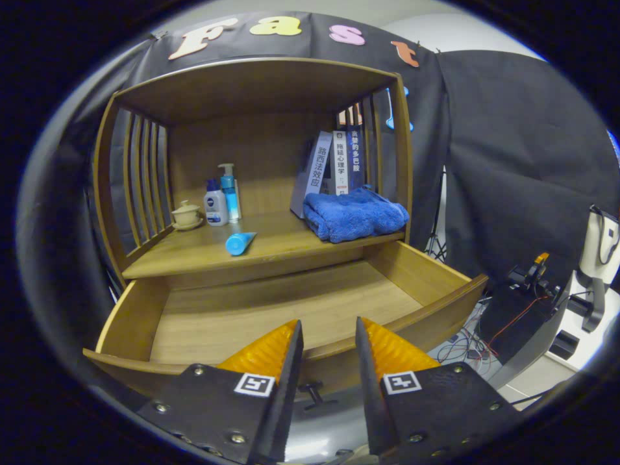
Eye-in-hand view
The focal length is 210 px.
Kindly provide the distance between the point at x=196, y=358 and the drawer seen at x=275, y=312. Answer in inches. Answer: 6.8 in.
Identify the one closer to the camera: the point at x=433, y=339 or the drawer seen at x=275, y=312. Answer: The point at x=433, y=339.
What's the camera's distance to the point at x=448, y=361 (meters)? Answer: 0.655 m.
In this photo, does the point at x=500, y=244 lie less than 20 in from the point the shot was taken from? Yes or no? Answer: No.
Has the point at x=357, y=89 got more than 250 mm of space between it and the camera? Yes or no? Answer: Yes.
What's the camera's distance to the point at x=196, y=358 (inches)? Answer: 9.0 in.
